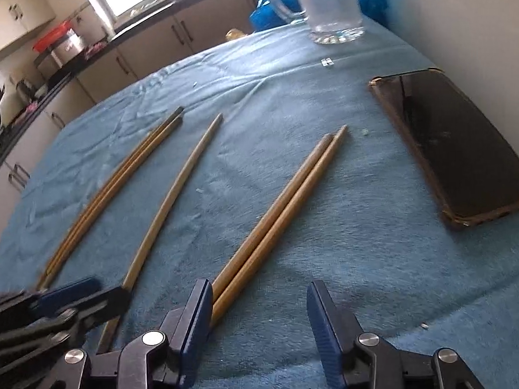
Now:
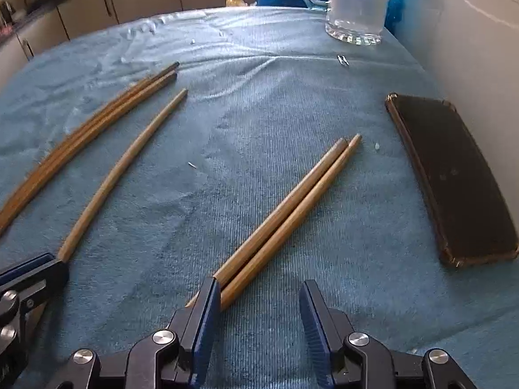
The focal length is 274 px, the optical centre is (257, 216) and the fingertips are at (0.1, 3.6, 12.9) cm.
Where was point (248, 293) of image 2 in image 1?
[249, 290]
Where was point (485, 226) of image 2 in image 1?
[489, 179]
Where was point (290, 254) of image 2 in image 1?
[286, 249]
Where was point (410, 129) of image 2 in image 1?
[396, 105]
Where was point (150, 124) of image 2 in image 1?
[165, 164]
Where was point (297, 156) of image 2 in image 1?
[288, 161]
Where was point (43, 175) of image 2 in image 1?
[84, 223]
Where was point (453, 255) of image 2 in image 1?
[455, 217]
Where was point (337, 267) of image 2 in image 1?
[333, 253]
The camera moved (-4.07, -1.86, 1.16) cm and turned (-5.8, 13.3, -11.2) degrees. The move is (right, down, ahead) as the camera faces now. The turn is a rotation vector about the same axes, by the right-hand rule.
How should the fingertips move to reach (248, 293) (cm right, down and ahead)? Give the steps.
Same point in image 1: (249, 290)
Lens distortion: small
Corrected for the turn = (249, 290) rotated by (5.8, -13.3, 11.2) degrees = (173, 254)
Parallax in x = 173 − 248 = -75 px
Pixels from centre = 173 − 257 = -84 px
Depth = (focal length × move right − pixels from centre × move ahead) / parallax = (274 × (-4.07) − (-84) × 1.16) / (-75) = (-1115.18 − (-97.44)) / (-75) = -1017.74 / (-75) = 13.6 cm
Right of the camera ≈ -0.5 cm
Down from the camera ≈ 4.0 cm
From the fingertips = (right, down, depth) − fingertips = (-0.5, 4.0, 13.6) − (0.1, 3.6, 12.9) = (-0.6, 0.4, 0.7) cm
Would the fingertips close on that exact spot? maybe
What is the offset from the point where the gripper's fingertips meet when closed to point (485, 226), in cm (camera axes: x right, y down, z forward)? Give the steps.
Same point in image 1: (489, 179)
Lens distortion: too large to triangulate
Depth by eye ≈ 14.2 cm
Right of the camera ≈ 15.9 cm
Down from the camera ≈ 0.7 cm
From the fingertips = (right, down, depth) − fingertips = (15.9, 0.7, 14.2) − (0.1, 3.6, 12.9) = (15.8, -2.9, 1.3) cm
Would the fingertips close on that exact spot? no
